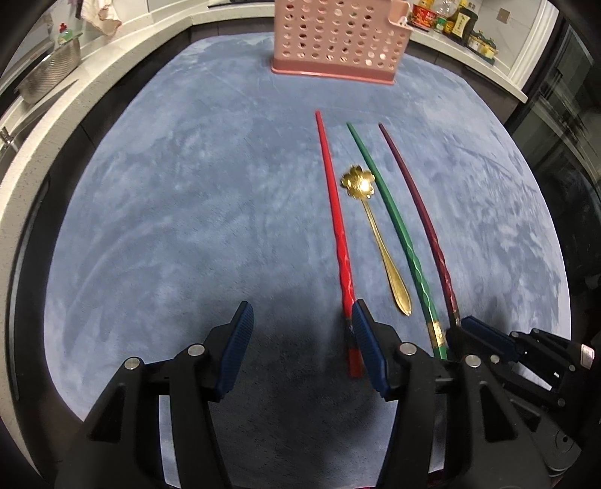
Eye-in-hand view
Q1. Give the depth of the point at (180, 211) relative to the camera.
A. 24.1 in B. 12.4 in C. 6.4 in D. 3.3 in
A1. C

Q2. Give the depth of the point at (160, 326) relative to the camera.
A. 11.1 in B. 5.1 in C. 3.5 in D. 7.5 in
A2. B

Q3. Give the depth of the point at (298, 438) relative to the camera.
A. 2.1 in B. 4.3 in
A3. B

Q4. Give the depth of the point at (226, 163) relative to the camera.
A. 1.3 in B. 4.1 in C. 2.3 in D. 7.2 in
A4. D

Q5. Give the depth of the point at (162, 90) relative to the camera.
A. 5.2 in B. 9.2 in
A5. B

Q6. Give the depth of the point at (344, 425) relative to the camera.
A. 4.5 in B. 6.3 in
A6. A

